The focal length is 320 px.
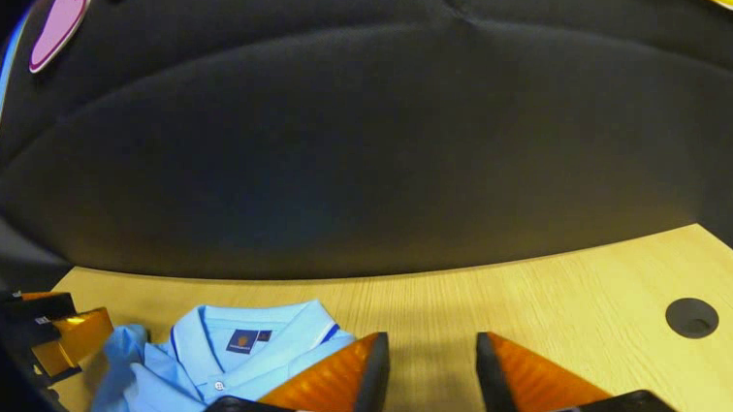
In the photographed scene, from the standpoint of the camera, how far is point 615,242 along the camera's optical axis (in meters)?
0.245

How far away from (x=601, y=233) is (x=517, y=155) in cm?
15.2

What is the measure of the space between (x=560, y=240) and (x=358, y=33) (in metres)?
0.256

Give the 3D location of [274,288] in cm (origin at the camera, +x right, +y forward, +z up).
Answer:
(-9.9, 30.7, -9.7)

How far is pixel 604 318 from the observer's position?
0.178 meters

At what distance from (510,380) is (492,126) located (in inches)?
6.22

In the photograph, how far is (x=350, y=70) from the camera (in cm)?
15.6

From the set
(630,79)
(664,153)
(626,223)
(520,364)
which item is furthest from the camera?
(626,223)

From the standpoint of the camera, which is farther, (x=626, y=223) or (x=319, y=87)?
(x=626, y=223)

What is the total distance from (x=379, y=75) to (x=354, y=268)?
191 mm

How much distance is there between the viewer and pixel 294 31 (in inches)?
5.57

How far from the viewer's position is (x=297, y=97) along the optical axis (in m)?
0.168

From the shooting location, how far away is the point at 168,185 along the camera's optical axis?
0.217 meters

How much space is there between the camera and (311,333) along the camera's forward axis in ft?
0.776

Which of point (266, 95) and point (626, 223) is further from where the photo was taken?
point (626, 223)

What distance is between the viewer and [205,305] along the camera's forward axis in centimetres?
28.3

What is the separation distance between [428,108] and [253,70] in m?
0.107

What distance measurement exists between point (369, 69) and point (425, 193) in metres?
0.103

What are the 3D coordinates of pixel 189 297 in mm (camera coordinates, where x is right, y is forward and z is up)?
(-215, 309, -119)

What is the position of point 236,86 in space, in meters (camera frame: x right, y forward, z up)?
(-0.082, 0.163, 0.079)

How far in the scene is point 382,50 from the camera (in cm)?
14.8

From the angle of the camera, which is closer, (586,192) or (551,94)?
(551,94)

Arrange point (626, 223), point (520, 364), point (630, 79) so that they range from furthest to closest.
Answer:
point (626, 223)
point (630, 79)
point (520, 364)
